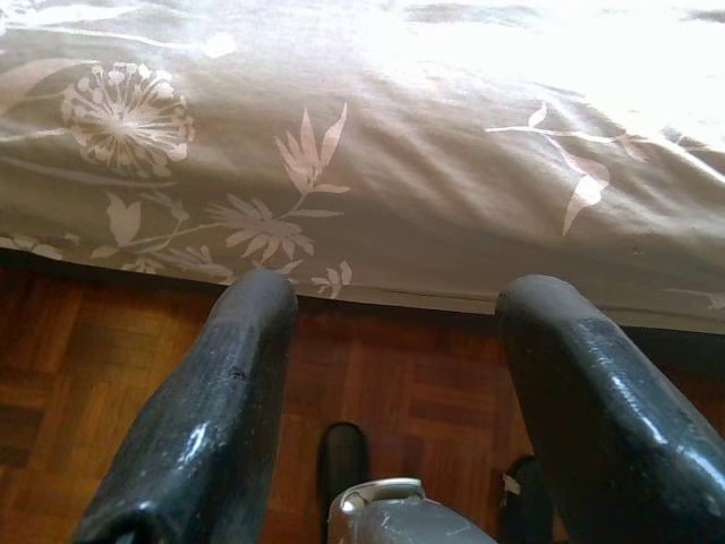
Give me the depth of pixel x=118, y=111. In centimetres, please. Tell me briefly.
Close to 31.3 centimetres.
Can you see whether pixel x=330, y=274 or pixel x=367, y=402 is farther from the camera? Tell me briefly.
Pixel x=367, y=402, by depth.
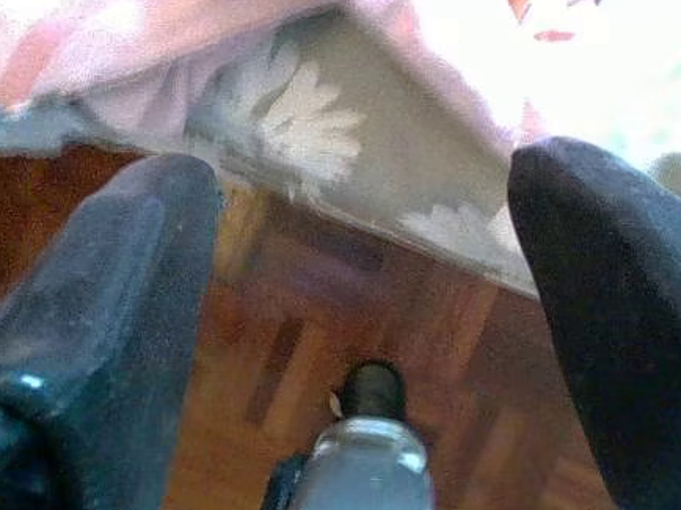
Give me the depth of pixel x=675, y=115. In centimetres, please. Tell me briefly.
Close to 25.1 centimetres.
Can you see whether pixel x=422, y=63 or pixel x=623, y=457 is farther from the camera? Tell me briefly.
Pixel x=422, y=63, by depth.
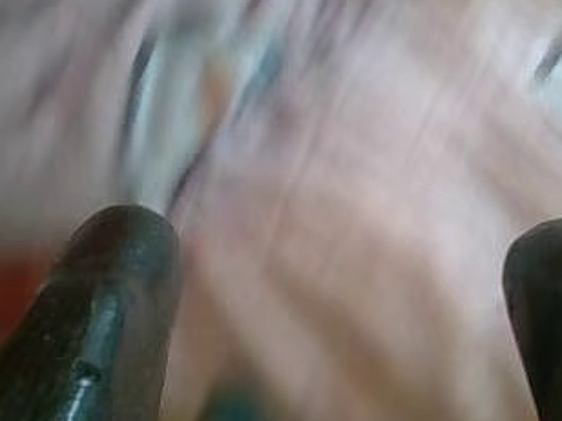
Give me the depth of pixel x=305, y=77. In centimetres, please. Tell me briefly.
Close to 48.4 centimetres.
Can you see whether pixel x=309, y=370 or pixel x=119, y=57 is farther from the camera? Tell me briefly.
Pixel x=119, y=57, by depth.
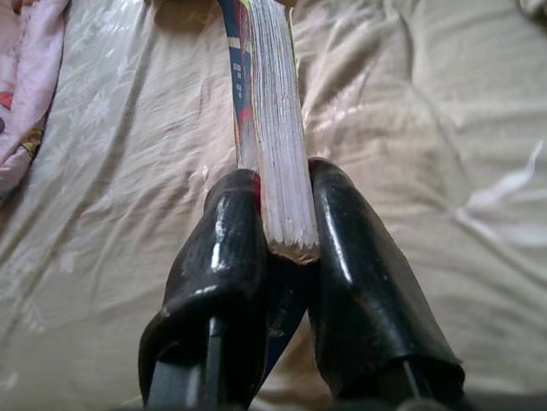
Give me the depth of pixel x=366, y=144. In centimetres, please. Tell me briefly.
Close to 33.8 centimetres.
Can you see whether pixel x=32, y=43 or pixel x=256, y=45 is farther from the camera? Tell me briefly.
Pixel x=32, y=43, by depth.
